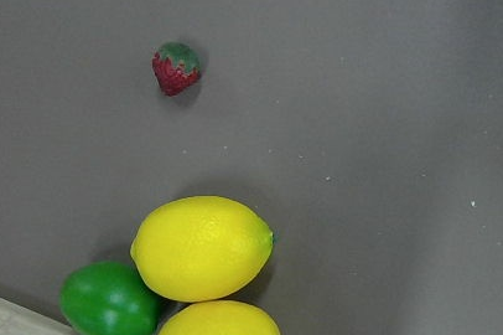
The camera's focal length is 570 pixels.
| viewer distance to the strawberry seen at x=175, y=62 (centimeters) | 39 |
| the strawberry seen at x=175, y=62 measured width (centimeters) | 3 |
